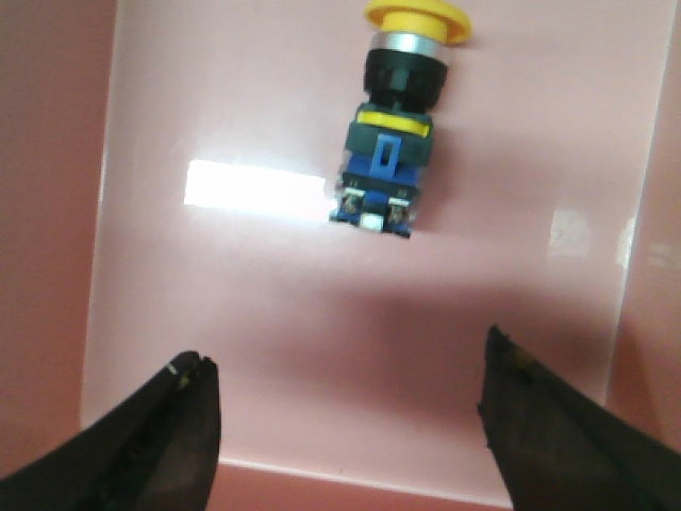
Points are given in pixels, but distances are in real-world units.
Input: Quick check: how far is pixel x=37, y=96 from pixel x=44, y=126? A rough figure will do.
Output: Somewhere around 1cm.
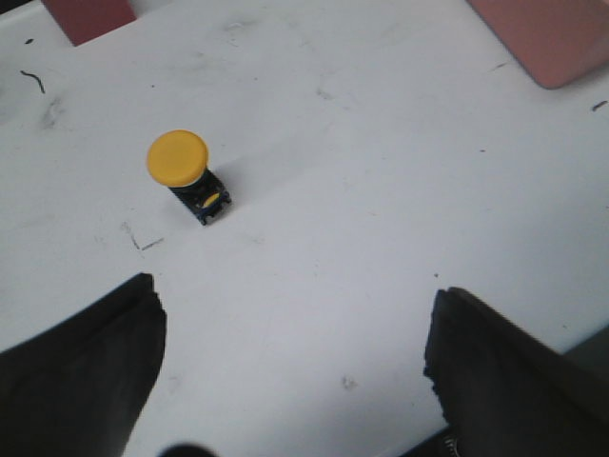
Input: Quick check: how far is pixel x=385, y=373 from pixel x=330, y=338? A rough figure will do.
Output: Somewhere around 4cm.
